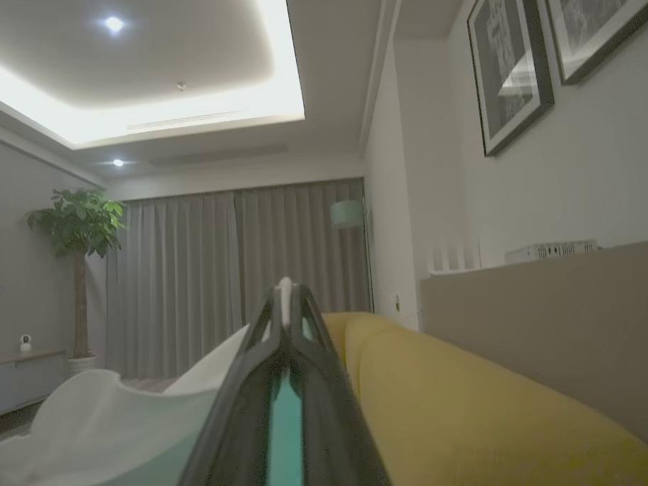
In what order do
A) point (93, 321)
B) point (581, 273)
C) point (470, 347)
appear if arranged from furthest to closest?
point (93, 321), point (470, 347), point (581, 273)

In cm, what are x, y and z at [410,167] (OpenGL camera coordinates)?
(43.3, 38.2, -187.3)

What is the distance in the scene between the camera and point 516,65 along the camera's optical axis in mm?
1250

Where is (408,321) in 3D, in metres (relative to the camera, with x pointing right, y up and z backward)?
(0.466, -0.437, -1.972)

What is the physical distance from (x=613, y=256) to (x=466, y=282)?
1.937 ft

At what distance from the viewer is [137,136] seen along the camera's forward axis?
3097 millimetres

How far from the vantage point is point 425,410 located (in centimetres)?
55.7

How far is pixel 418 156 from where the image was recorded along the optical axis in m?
1.881

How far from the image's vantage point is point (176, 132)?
3.115m

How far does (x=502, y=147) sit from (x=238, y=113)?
2297mm

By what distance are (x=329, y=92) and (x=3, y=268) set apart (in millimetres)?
2987

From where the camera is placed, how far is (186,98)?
107.53 inches

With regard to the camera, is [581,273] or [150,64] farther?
[150,64]

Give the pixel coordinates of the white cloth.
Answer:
[114, 432]

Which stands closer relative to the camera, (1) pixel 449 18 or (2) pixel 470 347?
(2) pixel 470 347

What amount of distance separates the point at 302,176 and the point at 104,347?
3009mm

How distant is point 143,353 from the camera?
367.5cm

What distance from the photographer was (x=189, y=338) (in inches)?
145.43
